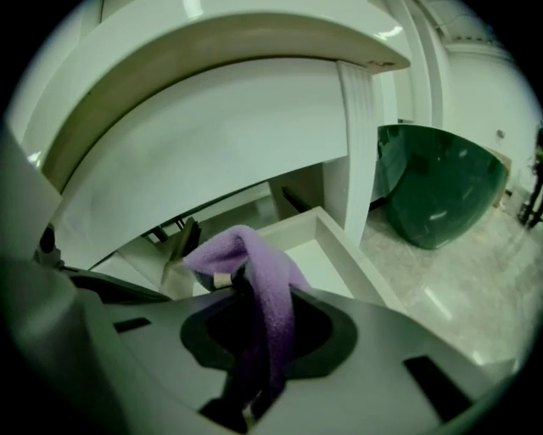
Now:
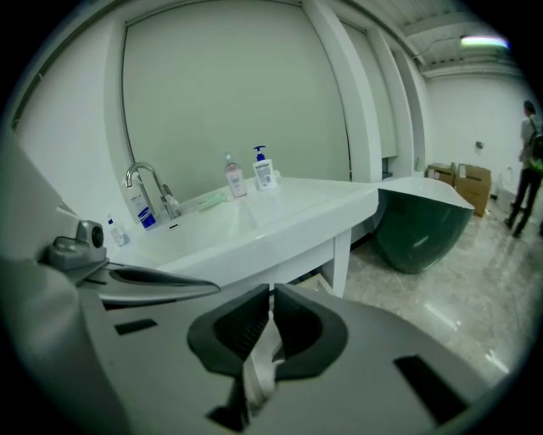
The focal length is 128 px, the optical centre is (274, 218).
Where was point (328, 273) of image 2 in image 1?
[336, 204]
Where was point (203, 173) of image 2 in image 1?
hidden
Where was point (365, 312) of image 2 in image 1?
on the gripper
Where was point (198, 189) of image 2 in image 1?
hidden
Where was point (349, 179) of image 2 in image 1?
hidden
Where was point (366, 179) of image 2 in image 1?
hidden
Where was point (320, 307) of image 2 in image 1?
on the gripper
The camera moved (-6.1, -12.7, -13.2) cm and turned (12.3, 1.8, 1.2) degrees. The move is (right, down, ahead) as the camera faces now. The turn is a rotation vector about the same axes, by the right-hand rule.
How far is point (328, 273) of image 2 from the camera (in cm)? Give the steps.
Same point in image 1: (336, 204)
Lens distortion: too large to triangulate
Depth ~ 29.8 cm
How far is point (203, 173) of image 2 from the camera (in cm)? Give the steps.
Same point in image 1: hidden, so can't triangulate
Depth ~ 64.9 cm
